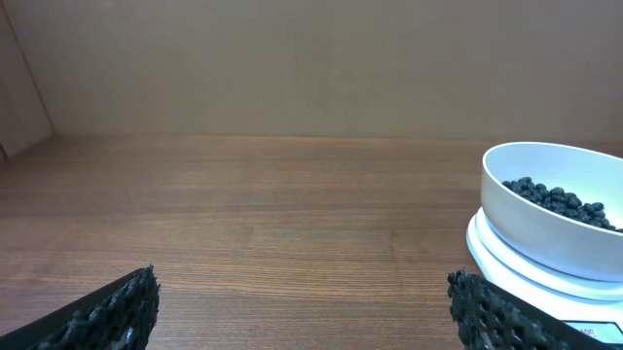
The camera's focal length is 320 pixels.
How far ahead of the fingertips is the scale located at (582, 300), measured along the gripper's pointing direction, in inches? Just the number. 4.7
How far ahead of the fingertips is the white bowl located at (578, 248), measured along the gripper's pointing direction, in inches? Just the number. 4.7
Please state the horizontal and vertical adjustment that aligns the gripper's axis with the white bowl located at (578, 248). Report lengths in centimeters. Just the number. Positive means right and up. (20.3, -8.1)
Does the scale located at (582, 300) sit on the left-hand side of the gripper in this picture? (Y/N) N.
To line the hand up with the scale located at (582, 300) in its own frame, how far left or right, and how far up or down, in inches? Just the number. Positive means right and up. (9.0, -5.4)
